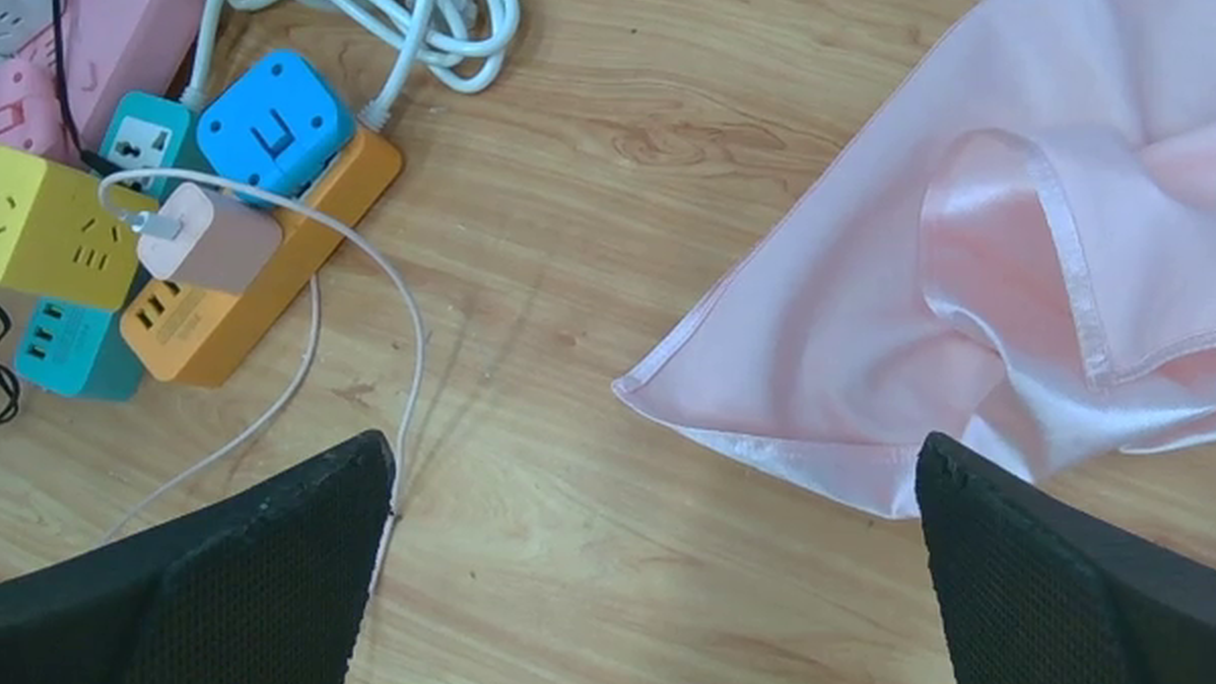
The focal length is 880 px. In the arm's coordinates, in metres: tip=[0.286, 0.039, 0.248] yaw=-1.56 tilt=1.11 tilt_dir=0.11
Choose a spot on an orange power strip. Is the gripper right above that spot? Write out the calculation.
Orange power strip: at (195, 329)
Spot straight below the gripper: (786, 503)
Gap right in the image ~ -0.278 m
Gap up in the image ~ 0.083 m
Image right, in the arm's axes = (cos(yaw), sin(yaw)) = (cos(-1.56), sin(-1.56)) = (0.011, -1.000)
Image up, in the arm's axes = (-sin(yaw), cos(yaw)) = (1.000, 0.011)
Move = gap right * image right + gap up * image up = -0.278 * (0.011, -1.000) + 0.083 * (1.000, 0.011) = (0.080, 0.279) m
Goal = tip + move = (0.286, 0.039) + (0.080, 0.279) = (0.366, 0.318) m
Length of the move = sqrt(0.080**2 + 0.279**2) = 0.290 m
Lined up (within 0.02 m)? 0.290 >= 0.02, so no
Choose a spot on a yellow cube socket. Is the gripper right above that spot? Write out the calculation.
Yellow cube socket: at (27, 234)
Spot straight below the gripper: (786, 503)
Gap right in the image ~ -0.318 m
Gap up in the image ~ 0.113 m
Image right, in the arm's axes = (cos(yaw), sin(yaw)) = (cos(-1.56), sin(-1.56)) = (0.011, -1.000)
Image up, in the arm's axes = (-sin(yaw), cos(yaw)) = (1.000, 0.011)
Move = gap right * image right + gap up * image up = -0.318 * (0.011, -1.000) + 0.113 * (1.000, 0.011) = (0.110, 0.319) m
Goal = tip + move = (0.286, 0.039) + (0.110, 0.319) = (0.396, 0.358) m
Length of the move = sqrt(0.110**2 + 0.319**2) = 0.337 m
Lined up (within 0.02 m)? 0.337 >= 0.02, so no
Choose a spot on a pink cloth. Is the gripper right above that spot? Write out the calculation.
Pink cloth: at (1176, 228)
Spot straight below the gripper: (786, 503)
Gap right in the image ~ 0.141 m
Gap up in the image ~ 0.086 m
Image right, in the arm's axes = (cos(yaw), sin(yaw)) = (cos(-1.56), sin(-1.56)) = (0.011, -1.000)
Image up, in the arm's axes = (-sin(yaw), cos(yaw)) = (1.000, 0.011)
Move = gap right * image right + gap up * image up = 0.141 * (0.011, -1.000) + 0.086 * (1.000, 0.011) = (0.088, -0.140) m
Goal = tip + move = (0.286, 0.039) + (0.088, -0.140) = (0.374, -0.101) m
Length of the move = sqrt(0.088**2 + (-0.140)**2) = 0.165 m
Lined up (within 0.02 m)? 0.165 >= 0.02, so no
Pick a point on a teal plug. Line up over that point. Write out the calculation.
Teal plug: at (153, 126)
Spot straight below the gripper: (786, 503)
Gap right in the image ~ -0.315 m
Gap up in the image ~ 0.190 m
Image right, in the arm's axes = (cos(yaw), sin(yaw)) = (cos(-1.56), sin(-1.56)) = (0.011, -1.000)
Image up, in the arm's axes = (-sin(yaw), cos(yaw)) = (1.000, 0.011)
Move = gap right * image right + gap up * image up = -0.315 * (0.011, -1.000) + 0.190 * (1.000, 0.011) = (0.187, 0.317) m
Goal = tip + move = (0.286, 0.039) + (0.187, 0.317) = (0.473, 0.356) m
Length of the move = sqrt(0.187**2 + 0.317**2) = 0.368 m
Already lined up (within 0.02 m)? 0.368 >= 0.02, so no
